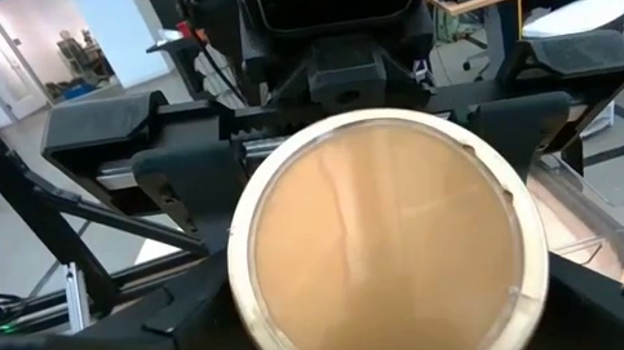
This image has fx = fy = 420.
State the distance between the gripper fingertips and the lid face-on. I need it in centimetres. 2.7 cm
